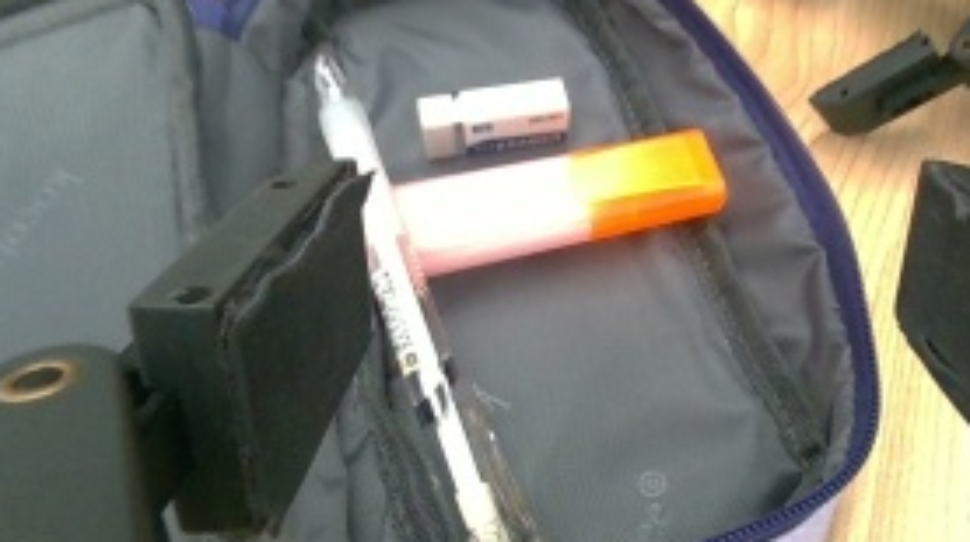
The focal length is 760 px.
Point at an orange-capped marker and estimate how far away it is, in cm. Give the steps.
Location: (488, 215)
Edges: (407, 232), (715, 164)
Size in pixels = √((715 − 407)² + (232 − 164)²) = 315 px
Actual size ≈ 8.3 cm
Depth = focal length × actual size / size in pixels = 760 × 8.3 / 315 = 20.0 cm
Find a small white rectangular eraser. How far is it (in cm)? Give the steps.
Location: (488, 120)
Edges: (420, 129), (569, 108)
Size in pixels = √((569 − 420)² + (129 − 108)²) = 150 px
Actual size ≈ 4.3 cm
Depth = focal length × actual size / size in pixels = 760 × 4.3 / 150 = 21.8 cm
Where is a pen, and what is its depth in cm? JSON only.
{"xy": [492, 508], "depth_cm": 15.9}
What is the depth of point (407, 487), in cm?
17.3
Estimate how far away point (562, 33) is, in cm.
25.1
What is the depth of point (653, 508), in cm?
17.3
